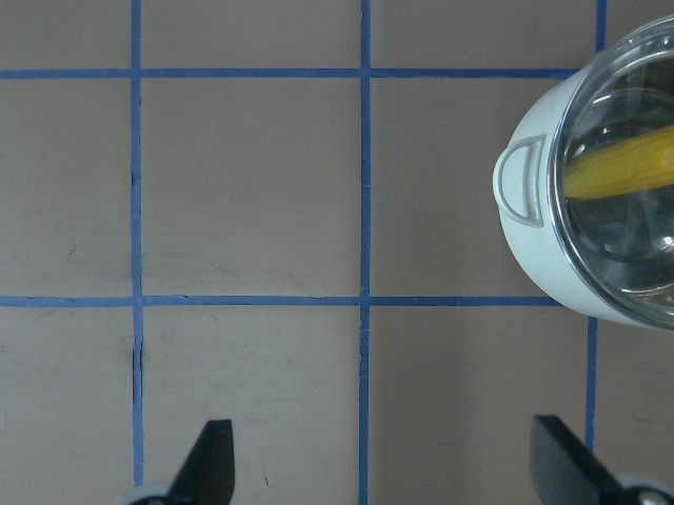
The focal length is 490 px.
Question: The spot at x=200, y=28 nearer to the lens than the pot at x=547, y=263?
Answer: no

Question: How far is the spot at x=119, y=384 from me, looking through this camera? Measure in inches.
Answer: 20.3 inches

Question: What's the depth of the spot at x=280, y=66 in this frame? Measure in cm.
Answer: 50.4 centimetres

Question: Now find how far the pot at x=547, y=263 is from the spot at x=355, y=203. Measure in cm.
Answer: 19.6 centimetres

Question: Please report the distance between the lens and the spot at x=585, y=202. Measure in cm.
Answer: 44.8 centimetres

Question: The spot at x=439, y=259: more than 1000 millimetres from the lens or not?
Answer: no

